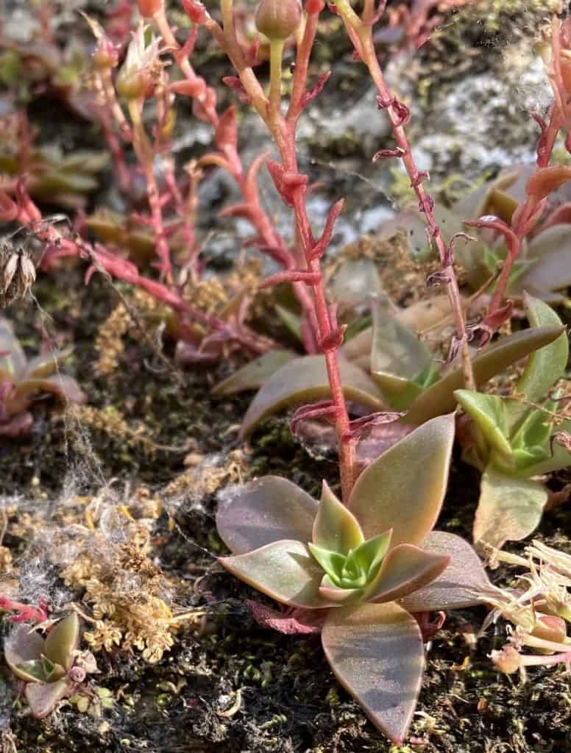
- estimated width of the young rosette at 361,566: 0.059 meters.
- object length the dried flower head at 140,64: 0.019 meters.
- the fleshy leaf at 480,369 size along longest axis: 0.044 meters.
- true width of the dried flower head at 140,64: 0.010 meters.
